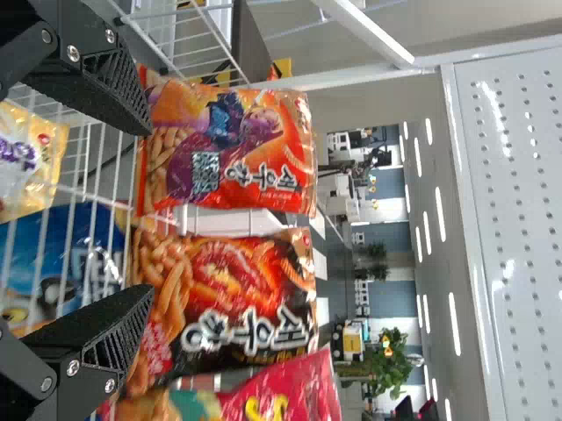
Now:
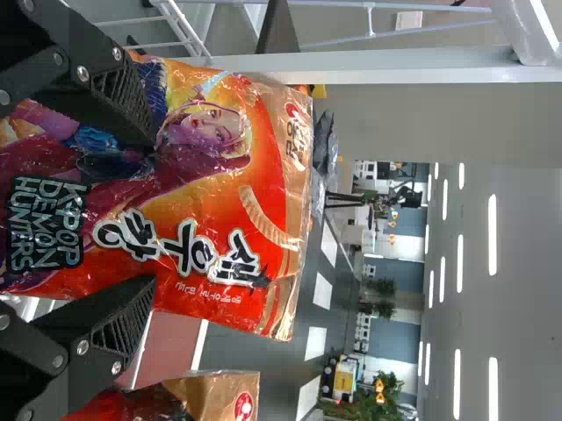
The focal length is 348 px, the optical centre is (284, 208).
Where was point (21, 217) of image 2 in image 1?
[196, 169]
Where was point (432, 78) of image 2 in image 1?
[362, 80]
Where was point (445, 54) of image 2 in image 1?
[365, 69]
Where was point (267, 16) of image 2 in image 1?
[235, 22]
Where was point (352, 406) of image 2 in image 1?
[364, 364]
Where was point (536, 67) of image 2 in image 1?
[406, 70]
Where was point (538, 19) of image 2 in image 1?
[398, 53]
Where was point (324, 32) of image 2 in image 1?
[282, 23]
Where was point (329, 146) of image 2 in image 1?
hidden
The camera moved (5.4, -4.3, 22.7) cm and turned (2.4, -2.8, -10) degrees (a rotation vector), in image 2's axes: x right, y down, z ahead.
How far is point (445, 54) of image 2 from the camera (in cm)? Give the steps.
In image 1: (365, 69)
Lens distortion: small
Without the rotation = (365, 69) rotated by (-2.4, 2.8, 10) degrees = (403, 101)
Shift in y = 101 - 54 = 47 px
Pixels from centre = 101 - 208 = -107 px
Depth = (focal length · move down - pixels from centre · move ahead) / shift = (348 · (-4.3) - (-107) · 22.7) / 47 = (-1496.4 - (-2428.9)) / 47 = 932.5 / 47 = 19.8 cm
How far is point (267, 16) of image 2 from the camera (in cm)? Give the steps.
In image 1: (235, 22)
Lens distortion: small
Without the rotation = (235, 22) rotated by (-2.4, 2.8, 10) degrees = (284, 37)
Shift in y = 37 - 16 = 21 px
Pixels from centre = 37 - 208 = -171 px
Depth = (focal length · move down - pixels from centre · move ahead) / shift = (348 · (-4.3) - (-171) · 22.7) / 21 = (-1496.4 - (-3881.7)) / 21 = 2385.3 / 21 = 113.6 cm
